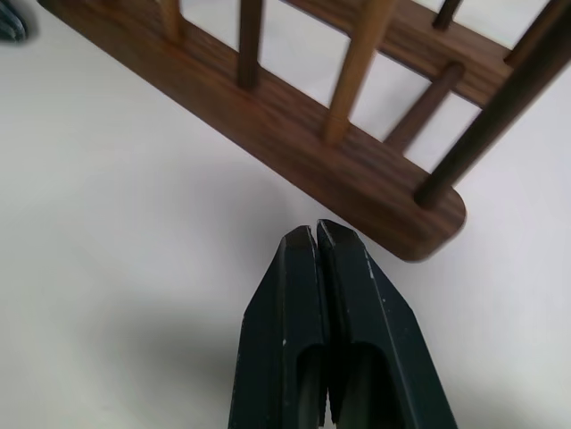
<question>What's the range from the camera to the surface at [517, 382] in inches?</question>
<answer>4.1 inches</answer>
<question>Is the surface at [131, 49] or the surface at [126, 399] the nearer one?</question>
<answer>The surface at [126, 399]</answer>
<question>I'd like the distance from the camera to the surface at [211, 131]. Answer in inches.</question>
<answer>5.7 inches</answer>
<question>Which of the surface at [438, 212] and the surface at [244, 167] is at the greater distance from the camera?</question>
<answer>The surface at [244, 167]</answer>
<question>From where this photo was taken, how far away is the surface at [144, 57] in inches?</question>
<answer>5.8 inches</answer>
